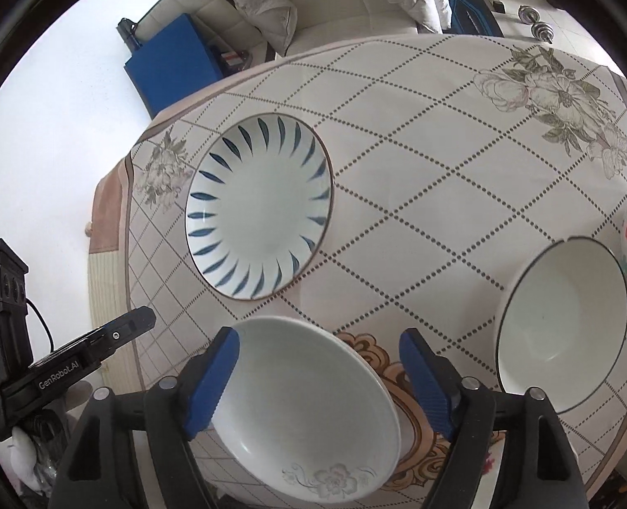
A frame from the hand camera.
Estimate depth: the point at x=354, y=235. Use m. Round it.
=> From the lens, the point at x=354, y=235 is about 0.21 m away.
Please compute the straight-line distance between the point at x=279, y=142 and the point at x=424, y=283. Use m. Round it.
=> The straight-line distance between the point at x=279, y=142 and the point at x=424, y=283 is 0.18 m.
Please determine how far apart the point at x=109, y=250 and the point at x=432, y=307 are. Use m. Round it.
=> The distance of the point at x=109, y=250 from the point at x=432, y=307 is about 0.65 m.
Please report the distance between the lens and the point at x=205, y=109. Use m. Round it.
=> The scene depth at the point at x=205, y=109 is 0.30 m.
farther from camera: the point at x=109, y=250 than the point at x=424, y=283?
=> Yes.
